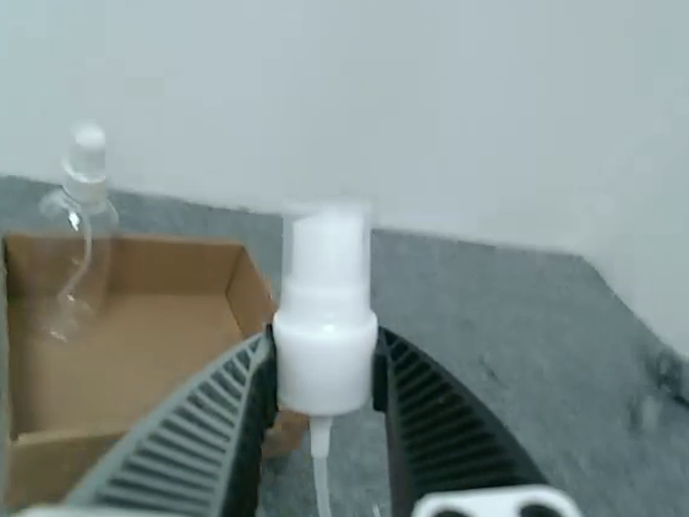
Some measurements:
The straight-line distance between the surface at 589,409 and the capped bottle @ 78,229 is 53.9 cm.
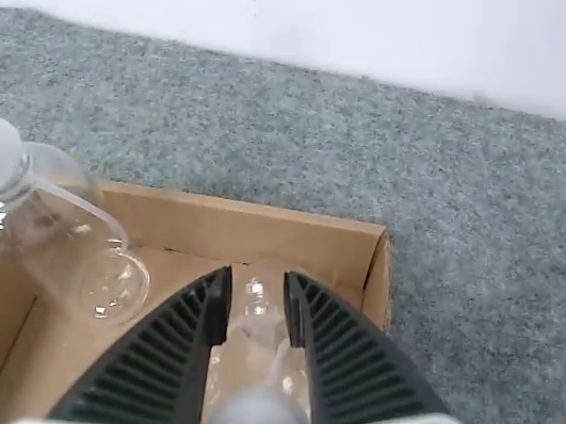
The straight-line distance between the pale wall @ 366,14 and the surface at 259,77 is 9.1 cm.
